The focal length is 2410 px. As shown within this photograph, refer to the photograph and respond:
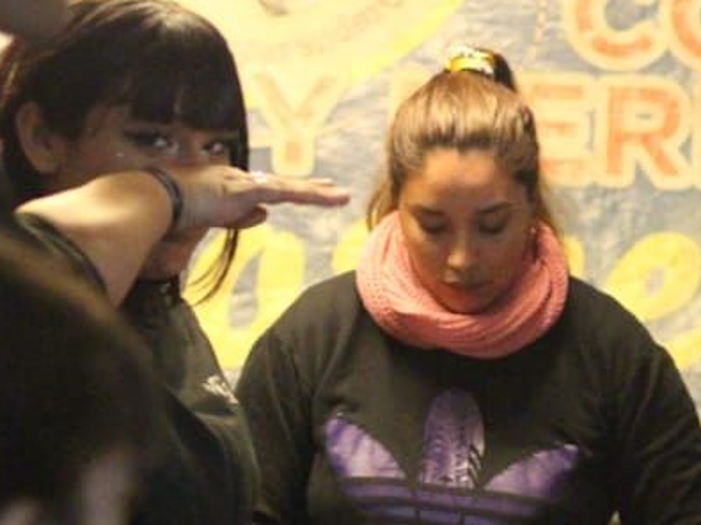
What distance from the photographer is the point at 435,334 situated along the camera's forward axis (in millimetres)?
3678

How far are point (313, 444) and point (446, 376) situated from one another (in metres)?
0.23

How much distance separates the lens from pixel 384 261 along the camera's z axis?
3790 millimetres

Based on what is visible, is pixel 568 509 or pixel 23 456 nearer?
pixel 23 456

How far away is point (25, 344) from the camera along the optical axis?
1.42 m

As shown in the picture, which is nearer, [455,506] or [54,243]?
[54,243]

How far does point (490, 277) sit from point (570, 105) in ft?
4.28

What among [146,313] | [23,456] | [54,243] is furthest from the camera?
[146,313]

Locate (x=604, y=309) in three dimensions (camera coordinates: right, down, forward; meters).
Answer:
(0.40, 0.08, 3.82)

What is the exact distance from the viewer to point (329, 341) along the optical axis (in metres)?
3.80

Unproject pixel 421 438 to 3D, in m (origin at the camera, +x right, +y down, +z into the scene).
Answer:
(0.11, 0.27, 3.66)

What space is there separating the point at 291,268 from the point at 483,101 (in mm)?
1303

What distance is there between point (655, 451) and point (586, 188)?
1304 mm

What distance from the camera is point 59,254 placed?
2111mm

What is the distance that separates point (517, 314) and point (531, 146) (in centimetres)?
27

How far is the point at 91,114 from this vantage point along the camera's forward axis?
2.77 metres

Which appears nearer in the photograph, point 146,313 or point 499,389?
point 146,313

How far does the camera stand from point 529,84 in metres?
4.93

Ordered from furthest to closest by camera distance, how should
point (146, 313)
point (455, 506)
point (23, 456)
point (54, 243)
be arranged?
point (455, 506), point (146, 313), point (54, 243), point (23, 456)

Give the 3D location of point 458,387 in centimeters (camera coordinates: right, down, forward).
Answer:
(17, 19, 371)

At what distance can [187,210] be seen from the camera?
2.32 metres

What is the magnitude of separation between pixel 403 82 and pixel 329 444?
1.38 metres

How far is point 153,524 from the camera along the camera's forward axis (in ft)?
6.79
